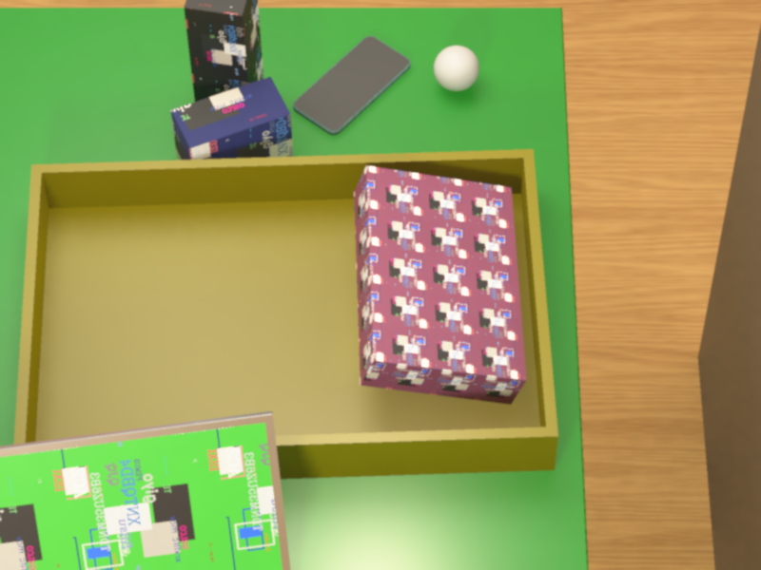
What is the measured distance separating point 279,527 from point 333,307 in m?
0.346

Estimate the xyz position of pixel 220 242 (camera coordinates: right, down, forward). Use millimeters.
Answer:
(-193, -51, 2864)

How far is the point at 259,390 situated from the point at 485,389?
0.263m

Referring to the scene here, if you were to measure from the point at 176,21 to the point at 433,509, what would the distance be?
787mm

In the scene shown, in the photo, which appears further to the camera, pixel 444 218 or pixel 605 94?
pixel 605 94

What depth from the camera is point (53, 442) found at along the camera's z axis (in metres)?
2.491

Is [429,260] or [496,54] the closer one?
[429,260]

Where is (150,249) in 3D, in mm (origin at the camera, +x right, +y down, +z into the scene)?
(-276, -43, 2859)

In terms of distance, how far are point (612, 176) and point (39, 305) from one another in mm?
1456

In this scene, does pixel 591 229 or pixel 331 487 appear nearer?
pixel 331 487

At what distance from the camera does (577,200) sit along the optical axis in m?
3.960

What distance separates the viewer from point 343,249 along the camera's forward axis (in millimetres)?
2857

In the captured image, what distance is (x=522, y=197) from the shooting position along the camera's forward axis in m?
2.878

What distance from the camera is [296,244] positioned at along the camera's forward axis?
2861 mm

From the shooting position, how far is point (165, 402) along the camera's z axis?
2737mm

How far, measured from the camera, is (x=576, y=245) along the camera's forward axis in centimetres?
390.8

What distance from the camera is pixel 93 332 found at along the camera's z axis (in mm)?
2792
